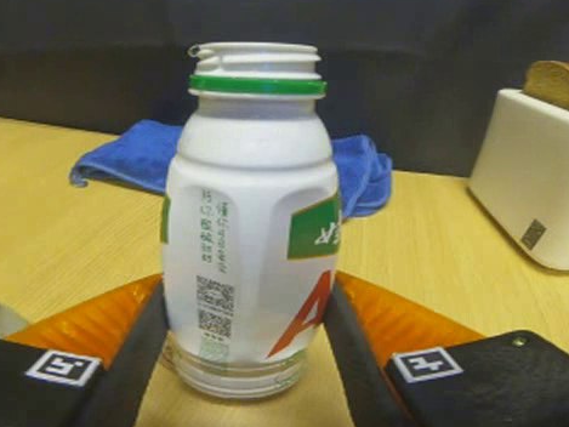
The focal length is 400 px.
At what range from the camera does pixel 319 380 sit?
0.622 feet

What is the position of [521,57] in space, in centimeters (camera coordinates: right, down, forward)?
(30.7, -20.6, 40.4)

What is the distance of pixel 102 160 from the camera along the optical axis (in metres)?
0.397

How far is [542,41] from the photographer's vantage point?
1.270 feet

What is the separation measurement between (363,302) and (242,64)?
3.59 inches

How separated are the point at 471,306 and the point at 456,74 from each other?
32.8 centimetres

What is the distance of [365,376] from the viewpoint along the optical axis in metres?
0.093

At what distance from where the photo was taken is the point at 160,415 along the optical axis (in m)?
0.158

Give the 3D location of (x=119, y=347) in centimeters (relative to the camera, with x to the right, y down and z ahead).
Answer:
(-4.2, 4.2, 9.5)

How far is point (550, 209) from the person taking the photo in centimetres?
27.9

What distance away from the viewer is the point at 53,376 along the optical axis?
0.226 ft

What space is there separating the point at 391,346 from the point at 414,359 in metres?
0.016

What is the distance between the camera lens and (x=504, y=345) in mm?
86

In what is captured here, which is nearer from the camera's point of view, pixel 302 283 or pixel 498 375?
pixel 498 375

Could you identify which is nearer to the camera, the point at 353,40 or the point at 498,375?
the point at 498,375

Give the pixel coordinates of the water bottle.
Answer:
(250, 226)

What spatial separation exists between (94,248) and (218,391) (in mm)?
201
